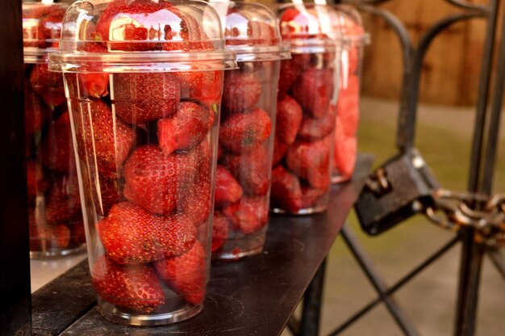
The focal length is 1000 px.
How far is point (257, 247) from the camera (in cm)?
66.3
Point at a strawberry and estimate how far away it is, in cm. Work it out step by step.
Location: (143, 234)
Opposite edges: (98, 231), (195, 237)
Span in the image = √((195 − 98)² + (237 − 231)²) = 97 px
Real span ≈ 5.3 cm
Depth = focal length × real span / span in the image = 1000 × 5.3 / 97 = 54.6 cm
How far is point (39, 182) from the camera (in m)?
0.630
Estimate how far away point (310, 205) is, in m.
0.751
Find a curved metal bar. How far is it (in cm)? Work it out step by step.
Location: (416, 72)
Opposite edges: (397, 144), (447, 17)
Span in the image = √((447 − 397)² + (144 − 17)²) = 136 px
Real span ≈ 14.3 cm
Depth = focal length × real span / span in the image = 1000 × 14.3 / 136 = 105.1 cm
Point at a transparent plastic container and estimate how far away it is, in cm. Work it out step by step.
Location: (306, 111)
Opposite edges: (299, 214), (312, 4)
Span in the image = √((312 − 299)² + (214 − 4)²) = 210 px
Real span ≈ 15.3 cm
Depth = focal length × real span / span in the image = 1000 × 15.3 / 210 = 72.9 cm
